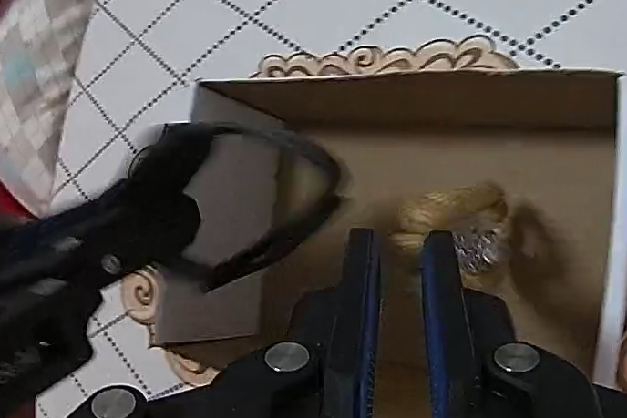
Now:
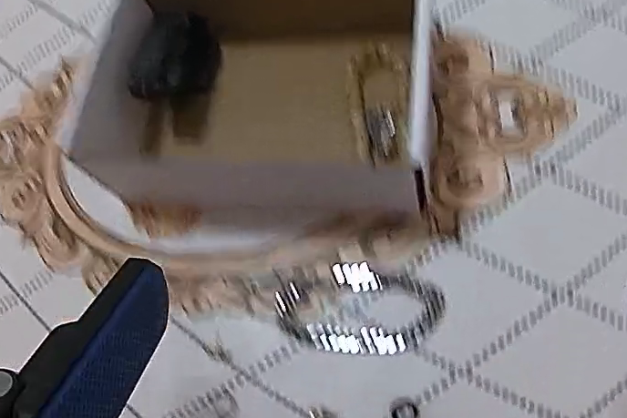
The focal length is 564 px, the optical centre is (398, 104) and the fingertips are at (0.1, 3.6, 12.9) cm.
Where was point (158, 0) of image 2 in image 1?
[258, 99]
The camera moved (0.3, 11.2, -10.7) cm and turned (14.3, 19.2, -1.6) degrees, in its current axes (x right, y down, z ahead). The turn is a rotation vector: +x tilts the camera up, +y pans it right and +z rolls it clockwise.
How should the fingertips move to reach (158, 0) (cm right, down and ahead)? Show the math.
Same point in image 1: (258, 99)
Lens distortion: large, but it has little effect on this depth
Corrected for the turn = (258, 99) rotated by (-14.3, -19.2, 1.6) degrees = (18, 247)
Disparity in y = 247 - 0 = 247 px
Pixels from centre = 247 - 104 = 143 px
Depth = (focal length * move down - pixels from centre * move ahead) / disparity = (564 * 11.2 - 143 * (-10.7)) / 247 = (6316.8 - (-1530.1)) / 247 = 7846.9 / 247 = 31.8 cm
Right of the camera: about -14.7 cm
Down from the camera: about -6.3 cm
From the fingertips = (right, down, depth) - fingertips = (-14.7, -6.3, 31.8) - (0.1, 3.6, 12.9) = (-14.8, -9.9, 18.9) cm
Would the fingertips close on that exact spot? no
